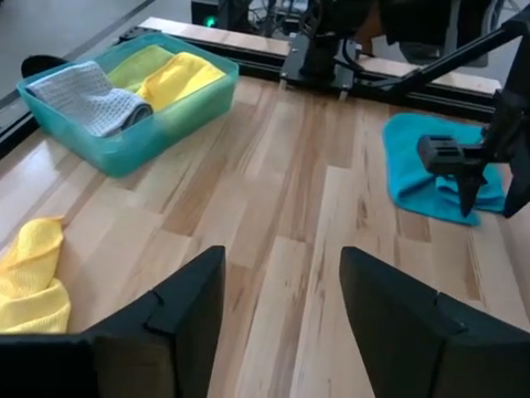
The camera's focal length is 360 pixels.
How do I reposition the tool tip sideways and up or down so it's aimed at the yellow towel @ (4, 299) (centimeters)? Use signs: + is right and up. (-23.1, -13.0)
